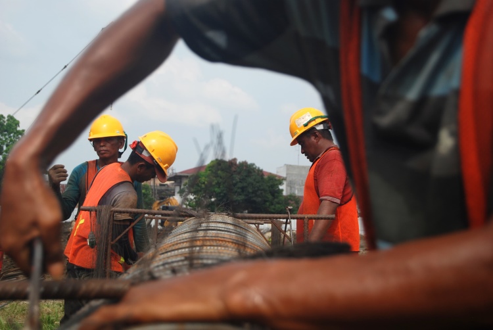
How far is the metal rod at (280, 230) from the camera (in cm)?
468.8
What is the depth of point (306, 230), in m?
4.652
